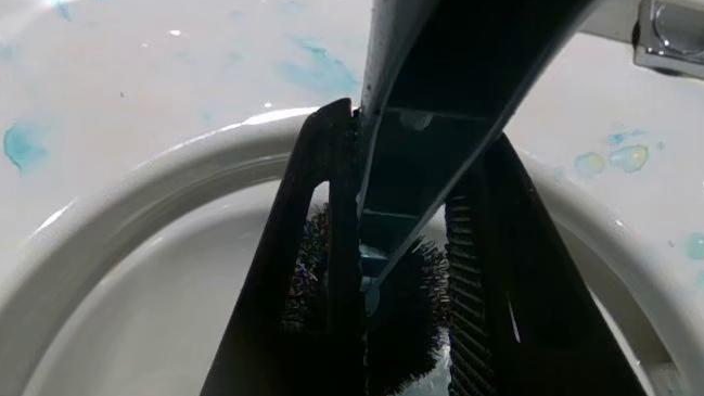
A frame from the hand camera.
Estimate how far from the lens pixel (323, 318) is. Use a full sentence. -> Pixel (323, 318) has a depth from the camera of 8.9 cm.
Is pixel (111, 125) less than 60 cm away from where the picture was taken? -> Yes
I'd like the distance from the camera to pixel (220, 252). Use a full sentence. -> The range from the camera to pixel (220, 252) is 32.6 cm.
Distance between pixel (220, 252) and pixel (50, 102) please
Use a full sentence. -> The 3D distance between pixel (220, 252) and pixel (50, 102) comes to 10.7 cm.
